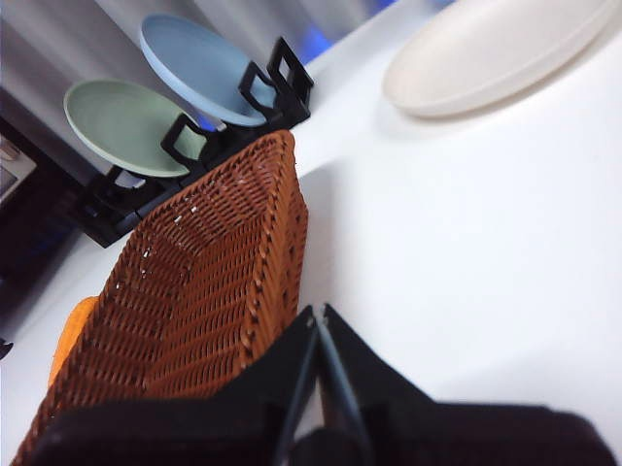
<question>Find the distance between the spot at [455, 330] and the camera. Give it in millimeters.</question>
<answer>roughly 226 mm</answer>
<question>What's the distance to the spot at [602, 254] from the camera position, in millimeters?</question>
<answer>roughly 207 mm</answer>
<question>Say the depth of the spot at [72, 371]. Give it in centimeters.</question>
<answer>roughly 31.0 cm</answer>
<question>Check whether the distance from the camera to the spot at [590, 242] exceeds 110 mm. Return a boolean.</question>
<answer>true</answer>
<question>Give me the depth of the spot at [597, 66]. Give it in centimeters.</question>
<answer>roughly 29.6 cm</answer>
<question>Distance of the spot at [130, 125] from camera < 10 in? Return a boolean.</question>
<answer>false</answer>
